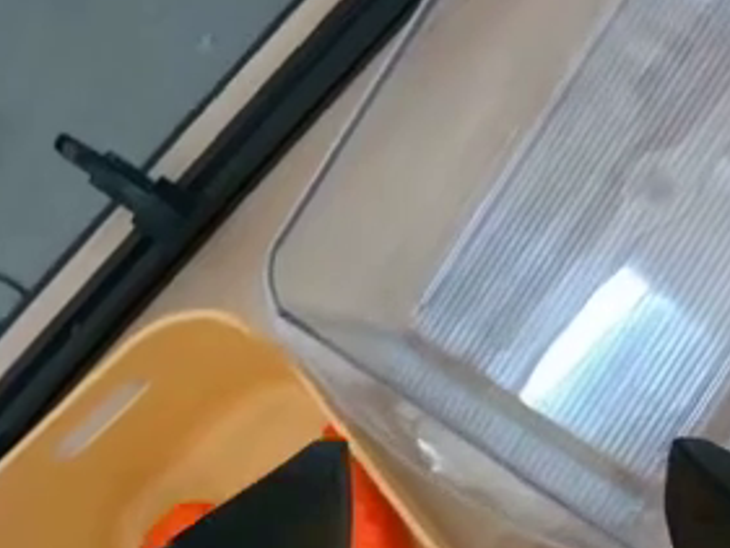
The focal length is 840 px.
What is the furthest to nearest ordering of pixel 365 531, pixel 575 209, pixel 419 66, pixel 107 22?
pixel 107 22
pixel 419 66
pixel 575 209
pixel 365 531

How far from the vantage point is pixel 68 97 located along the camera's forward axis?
1.525 meters

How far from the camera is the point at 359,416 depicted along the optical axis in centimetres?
25.7

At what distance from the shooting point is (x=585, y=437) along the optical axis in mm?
320

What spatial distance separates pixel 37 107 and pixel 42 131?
0.154ft

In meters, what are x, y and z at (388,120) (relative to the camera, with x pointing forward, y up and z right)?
(0.375, 0.066, 0.011)

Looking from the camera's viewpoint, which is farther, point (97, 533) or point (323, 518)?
point (97, 533)

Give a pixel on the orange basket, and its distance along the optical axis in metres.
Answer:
(89, 484), 0.338 metres

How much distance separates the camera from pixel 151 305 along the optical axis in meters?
0.394

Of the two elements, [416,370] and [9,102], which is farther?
[9,102]

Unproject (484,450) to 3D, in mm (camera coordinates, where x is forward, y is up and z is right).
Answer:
(242, -52, 35)

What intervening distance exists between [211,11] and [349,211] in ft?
3.911

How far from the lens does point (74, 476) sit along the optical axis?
1.086 feet

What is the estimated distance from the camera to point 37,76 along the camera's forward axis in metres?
1.557

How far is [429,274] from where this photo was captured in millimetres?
354

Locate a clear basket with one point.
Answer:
(684,250)

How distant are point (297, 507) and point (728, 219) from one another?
0.931ft

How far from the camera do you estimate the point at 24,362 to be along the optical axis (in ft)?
1.278

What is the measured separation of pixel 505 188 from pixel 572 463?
0.382 ft
